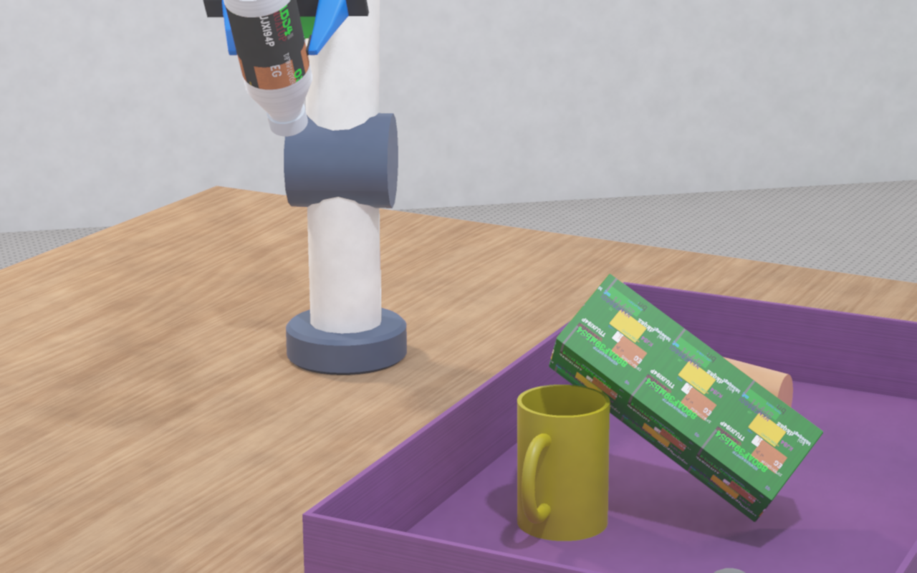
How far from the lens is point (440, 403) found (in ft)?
5.889

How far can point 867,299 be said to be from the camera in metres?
2.080

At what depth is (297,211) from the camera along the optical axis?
2.426m

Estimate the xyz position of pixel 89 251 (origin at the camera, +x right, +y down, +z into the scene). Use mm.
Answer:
(-422, -40, 2266)

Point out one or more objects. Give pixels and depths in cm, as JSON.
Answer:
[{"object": "box", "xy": [684, 397], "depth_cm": 148.7}]

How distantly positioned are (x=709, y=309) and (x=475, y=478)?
0.349 meters

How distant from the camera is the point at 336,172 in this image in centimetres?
181.9

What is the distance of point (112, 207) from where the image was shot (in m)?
4.952

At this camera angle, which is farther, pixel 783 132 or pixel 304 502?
pixel 783 132

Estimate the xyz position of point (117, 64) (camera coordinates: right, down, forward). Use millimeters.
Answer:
(-836, -545, 4849)

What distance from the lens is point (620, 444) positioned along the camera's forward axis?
1.691 m

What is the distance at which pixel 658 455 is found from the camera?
5.470 feet

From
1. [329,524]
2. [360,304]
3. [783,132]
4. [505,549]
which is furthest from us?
[783,132]

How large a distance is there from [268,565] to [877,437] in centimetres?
55.6

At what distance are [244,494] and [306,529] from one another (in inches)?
9.02

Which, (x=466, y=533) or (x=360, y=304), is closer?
(x=466, y=533)

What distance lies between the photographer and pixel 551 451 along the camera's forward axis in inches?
58.46

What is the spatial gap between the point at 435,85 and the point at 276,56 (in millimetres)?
3582
